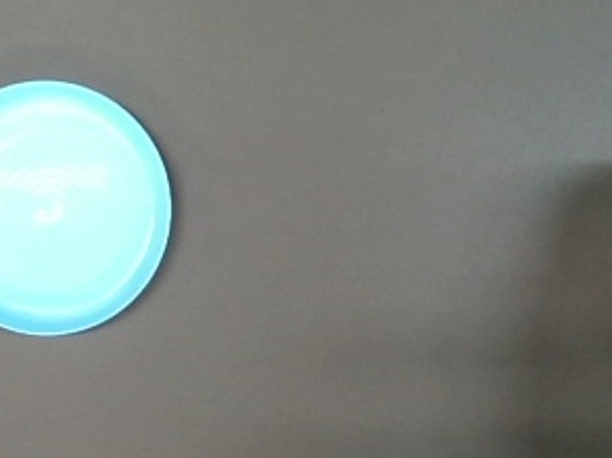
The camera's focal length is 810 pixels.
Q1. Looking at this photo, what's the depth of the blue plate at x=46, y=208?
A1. approximately 0.588 metres

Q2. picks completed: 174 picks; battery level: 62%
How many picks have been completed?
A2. 174 picks have been completed.

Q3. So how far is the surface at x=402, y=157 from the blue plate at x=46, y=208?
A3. approximately 0.267 metres

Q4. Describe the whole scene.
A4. A light blue round plate sits at the left side of the view, partly cut off by the edge of the picture. The rest is a plain grey-brown surface with nothing else on it. A soft dark shadow covers part of the right side.

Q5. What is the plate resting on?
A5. The plate is resting on a plain grey-brown surface.

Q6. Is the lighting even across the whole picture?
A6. No, a dark shadow falls over the right side, especially toward the lower corner.

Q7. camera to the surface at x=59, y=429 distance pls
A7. approximately 0.593 metres

